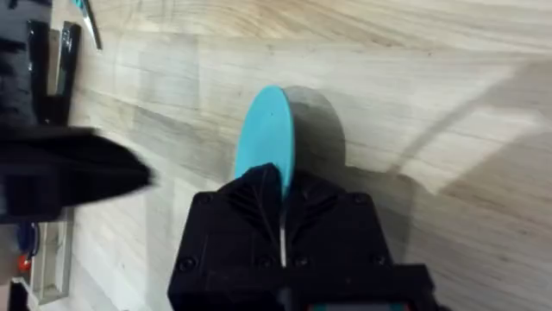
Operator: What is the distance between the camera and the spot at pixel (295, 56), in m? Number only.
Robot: 0.248
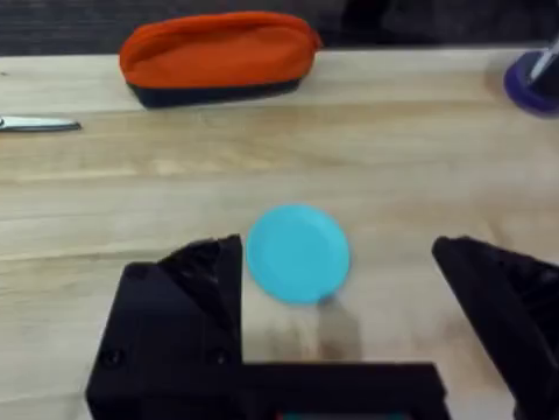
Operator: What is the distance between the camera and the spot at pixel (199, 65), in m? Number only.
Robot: 0.495
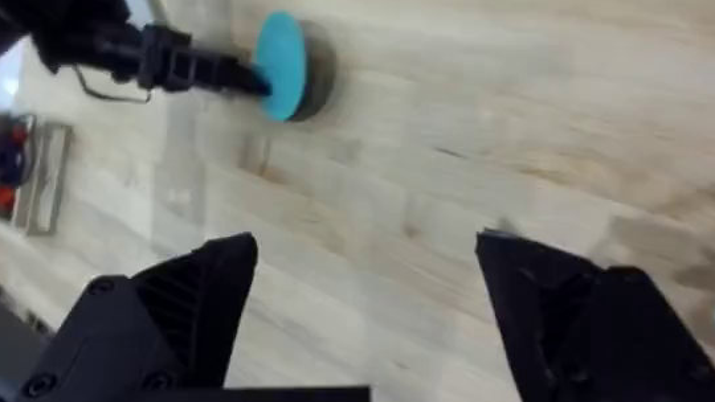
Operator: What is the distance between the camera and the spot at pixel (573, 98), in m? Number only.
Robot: 0.401
